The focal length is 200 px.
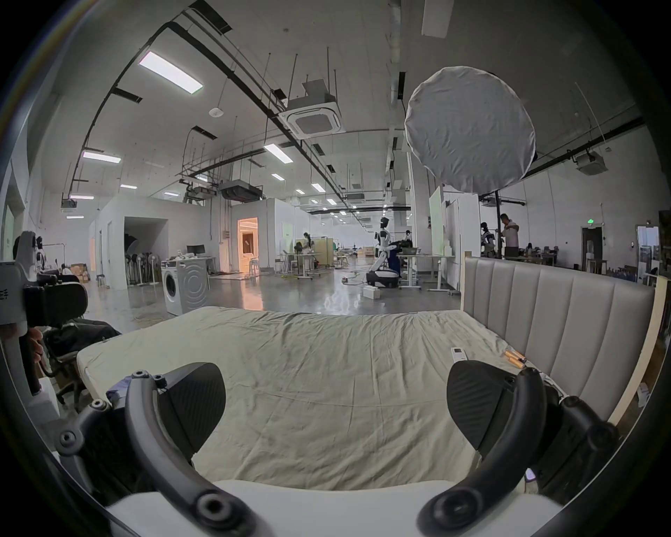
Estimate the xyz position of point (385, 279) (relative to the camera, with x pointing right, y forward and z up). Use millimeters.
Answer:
(1061, 4132, -237)

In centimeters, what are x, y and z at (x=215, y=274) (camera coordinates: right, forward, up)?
(-480.4, 701.7, -23.6)

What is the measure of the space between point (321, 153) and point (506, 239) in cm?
735.5

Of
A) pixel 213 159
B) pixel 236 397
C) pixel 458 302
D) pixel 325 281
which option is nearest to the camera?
pixel 236 397

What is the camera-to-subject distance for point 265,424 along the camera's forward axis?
371mm

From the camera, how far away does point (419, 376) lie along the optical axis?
1.820ft

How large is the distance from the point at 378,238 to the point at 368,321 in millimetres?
3376

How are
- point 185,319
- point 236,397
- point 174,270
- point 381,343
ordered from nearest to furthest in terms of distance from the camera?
1. point 236,397
2. point 381,343
3. point 185,319
4. point 174,270

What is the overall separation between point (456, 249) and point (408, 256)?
3.507 feet

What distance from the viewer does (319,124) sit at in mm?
3085

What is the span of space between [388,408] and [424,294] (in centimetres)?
339.5

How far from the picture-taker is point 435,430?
32.5 centimetres

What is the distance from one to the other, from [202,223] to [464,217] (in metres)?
8.961

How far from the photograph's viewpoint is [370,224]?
7638mm

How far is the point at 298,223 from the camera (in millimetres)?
8202

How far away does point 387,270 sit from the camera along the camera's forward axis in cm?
434.2

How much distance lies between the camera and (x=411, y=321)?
1.044 m

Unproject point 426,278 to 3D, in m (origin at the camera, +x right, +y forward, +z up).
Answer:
(2.533, 5.172, -0.262)

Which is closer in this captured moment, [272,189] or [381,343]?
[381,343]

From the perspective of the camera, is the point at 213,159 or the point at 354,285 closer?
the point at 354,285

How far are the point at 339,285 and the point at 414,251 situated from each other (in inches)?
78.25

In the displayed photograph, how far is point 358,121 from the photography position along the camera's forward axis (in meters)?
5.432

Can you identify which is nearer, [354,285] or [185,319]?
[185,319]
